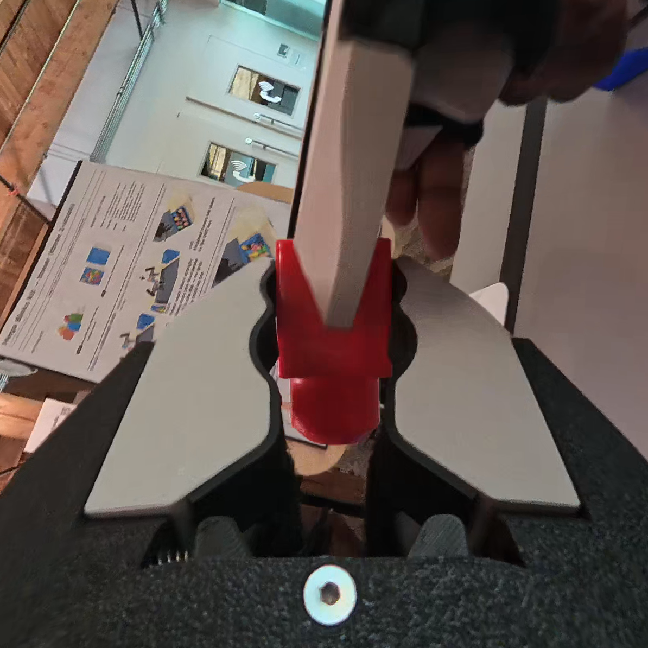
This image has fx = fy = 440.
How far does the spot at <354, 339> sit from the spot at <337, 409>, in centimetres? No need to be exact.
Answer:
approx 2 cm
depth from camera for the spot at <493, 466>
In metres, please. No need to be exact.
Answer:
It's roughly 0.07 m from the lens.
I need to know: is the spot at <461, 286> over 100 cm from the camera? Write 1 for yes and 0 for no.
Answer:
0
